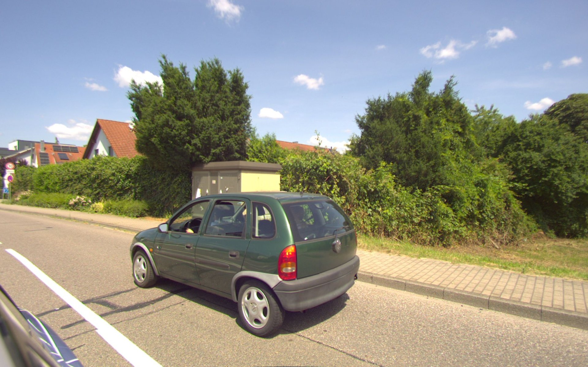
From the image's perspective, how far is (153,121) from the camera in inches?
465

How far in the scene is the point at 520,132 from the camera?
1921 cm

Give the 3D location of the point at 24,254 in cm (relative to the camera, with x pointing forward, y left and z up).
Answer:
(684, 593, -157)

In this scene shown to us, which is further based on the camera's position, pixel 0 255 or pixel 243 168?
pixel 243 168

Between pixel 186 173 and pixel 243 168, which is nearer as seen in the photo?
pixel 243 168

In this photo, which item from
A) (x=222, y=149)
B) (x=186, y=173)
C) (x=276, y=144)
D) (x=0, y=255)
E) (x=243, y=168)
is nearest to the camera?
(x=0, y=255)

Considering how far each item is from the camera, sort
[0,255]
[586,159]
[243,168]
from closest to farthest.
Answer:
[0,255]
[243,168]
[586,159]

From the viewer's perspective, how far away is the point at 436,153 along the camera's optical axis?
12.6 meters

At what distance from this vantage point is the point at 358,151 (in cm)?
2026

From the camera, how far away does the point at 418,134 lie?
12.9m

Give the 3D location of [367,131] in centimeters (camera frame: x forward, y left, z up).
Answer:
(1657, -421, 267)

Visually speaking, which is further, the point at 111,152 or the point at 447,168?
the point at 111,152

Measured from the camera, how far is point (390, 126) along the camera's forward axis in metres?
13.6

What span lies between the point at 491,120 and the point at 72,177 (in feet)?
101

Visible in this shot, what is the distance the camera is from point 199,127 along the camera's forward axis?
11.3m

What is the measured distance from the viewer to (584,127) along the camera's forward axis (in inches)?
1068

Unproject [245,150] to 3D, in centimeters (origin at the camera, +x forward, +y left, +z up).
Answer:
(1363, 196, 140)

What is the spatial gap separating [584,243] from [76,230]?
84.8 feet

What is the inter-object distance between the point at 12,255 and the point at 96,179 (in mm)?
12226

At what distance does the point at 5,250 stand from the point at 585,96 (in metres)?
41.6

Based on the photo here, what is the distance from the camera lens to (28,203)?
2278 centimetres

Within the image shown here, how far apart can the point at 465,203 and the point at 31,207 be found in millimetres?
27964

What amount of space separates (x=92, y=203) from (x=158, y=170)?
8.02 meters
